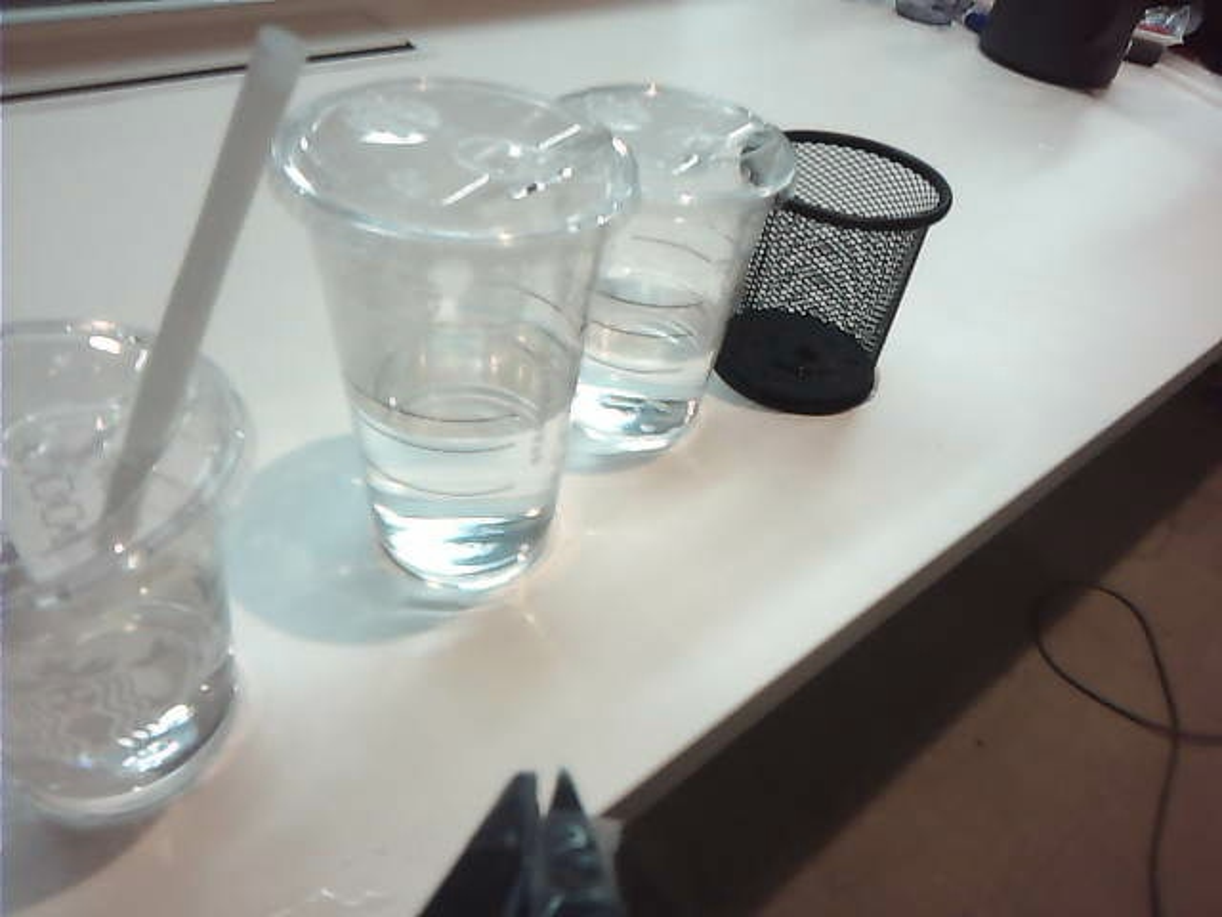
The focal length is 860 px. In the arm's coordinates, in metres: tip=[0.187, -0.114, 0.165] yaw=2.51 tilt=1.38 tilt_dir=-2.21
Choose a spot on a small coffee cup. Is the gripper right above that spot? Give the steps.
Small coffee cup: at (107, 572)
Spot straight below the gripper: below the picture
Offset right in the picture ≈ -0.091 m
Offset up in the picture ≈ 0.068 m
Picture right, in the arm's axes = (cos(yaw), sin(yaw)) = (cos(2.51), sin(2.51)) = (-0.807, 0.590)
Picture up, in the arm's axes = (-sin(yaw), cos(yaw)) = (-0.590, -0.807)
Move = offset right × picture right + offset up × picture up = -0.091 × (-0.807, 0.590) + 0.068 × (-0.590, -0.807) = (0.033, -0.109) m
Target = tip + move = (0.187, -0.114) + (0.033, -0.109) = (0.220, -0.223) m
Distance to move = √(0.033² + (-0.109)²) = 0.114 m
Lined up (within 0.02 m)? 0.114 ≥ 0.02, so no
